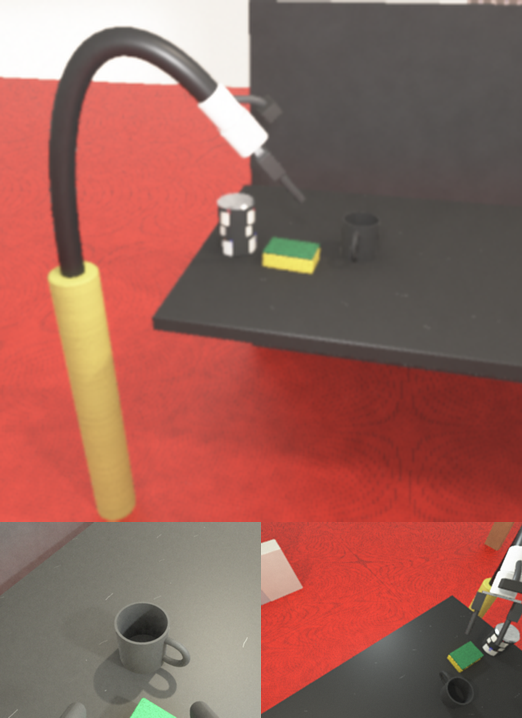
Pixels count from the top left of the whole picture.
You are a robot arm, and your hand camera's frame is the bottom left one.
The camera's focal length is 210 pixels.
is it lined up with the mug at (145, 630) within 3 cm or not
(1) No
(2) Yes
1
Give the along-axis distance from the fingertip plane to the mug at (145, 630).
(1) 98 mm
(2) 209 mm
2
